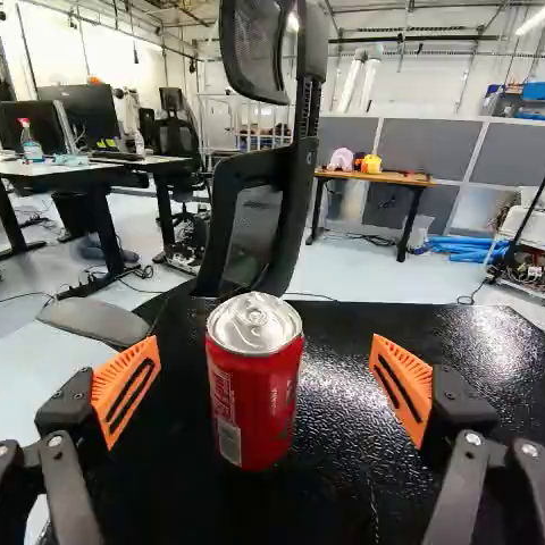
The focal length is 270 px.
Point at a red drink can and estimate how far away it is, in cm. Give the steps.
Position in the image: (253, 397)
Opposite edges: (209, 380), (298, 380)
Size in pixels = 298 - 209 = 89 px
Real size ~ 4.9 cm
Distance = focal length * real size / size in pixels = 270 * 4.9 / 89 = 14.9 cm
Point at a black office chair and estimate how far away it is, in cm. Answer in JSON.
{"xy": [268, 217], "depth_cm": 49.0}
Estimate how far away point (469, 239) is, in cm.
261.5
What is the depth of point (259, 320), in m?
0.144
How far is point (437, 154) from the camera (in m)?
2.415
